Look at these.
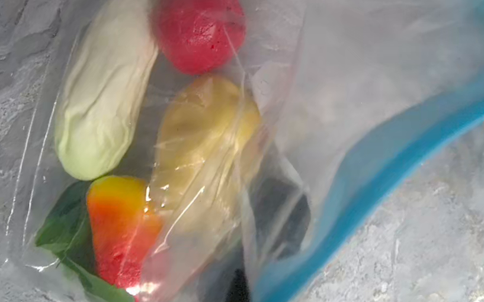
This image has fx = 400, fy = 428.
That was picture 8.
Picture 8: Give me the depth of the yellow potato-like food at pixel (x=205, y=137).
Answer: 9.9in
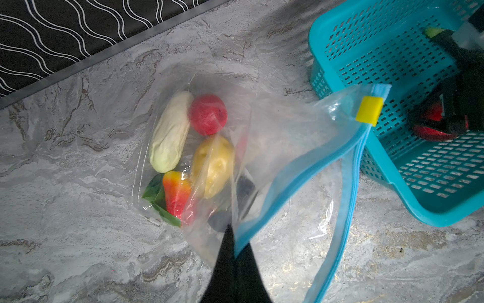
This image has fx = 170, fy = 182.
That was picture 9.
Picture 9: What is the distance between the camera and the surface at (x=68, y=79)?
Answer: 12.8in
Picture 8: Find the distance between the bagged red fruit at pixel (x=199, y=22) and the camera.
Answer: 9.4in
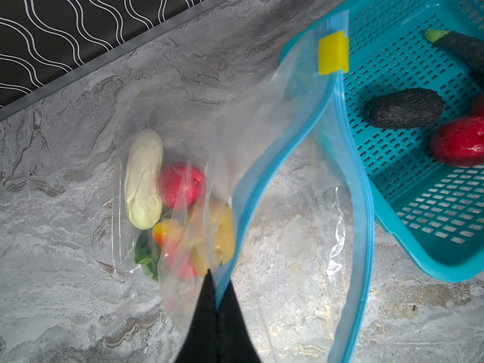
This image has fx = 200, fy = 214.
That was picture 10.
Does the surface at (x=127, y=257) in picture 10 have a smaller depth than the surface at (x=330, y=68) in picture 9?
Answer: no
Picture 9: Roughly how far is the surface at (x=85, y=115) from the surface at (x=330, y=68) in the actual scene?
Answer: 16.3in
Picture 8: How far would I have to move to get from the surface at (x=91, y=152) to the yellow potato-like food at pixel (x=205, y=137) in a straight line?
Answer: 2.7in
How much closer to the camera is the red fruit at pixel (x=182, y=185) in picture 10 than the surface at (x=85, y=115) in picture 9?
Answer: 1.8in
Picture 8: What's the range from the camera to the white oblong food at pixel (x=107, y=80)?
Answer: 9.7in
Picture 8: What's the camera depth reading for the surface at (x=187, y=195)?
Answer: 10.0in
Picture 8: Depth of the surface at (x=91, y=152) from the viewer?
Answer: 9.8in
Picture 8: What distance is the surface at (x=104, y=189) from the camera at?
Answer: 10.0in
